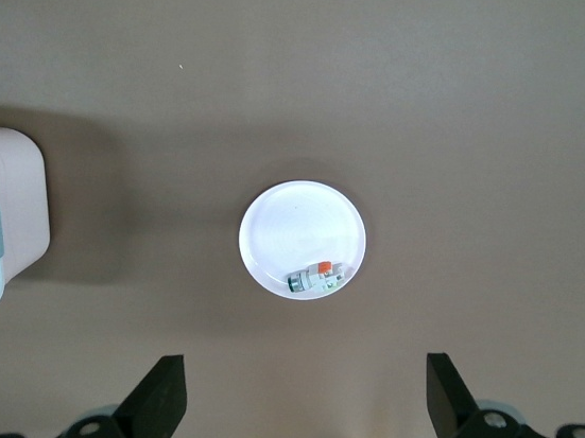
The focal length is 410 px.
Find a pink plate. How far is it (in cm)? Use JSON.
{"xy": [299, 228], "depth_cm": 60.9}
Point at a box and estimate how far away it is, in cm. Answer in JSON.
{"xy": [11, 211], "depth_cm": 49.6}
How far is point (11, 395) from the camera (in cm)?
68.5
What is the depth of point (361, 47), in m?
0.55
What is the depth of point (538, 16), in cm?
53.9
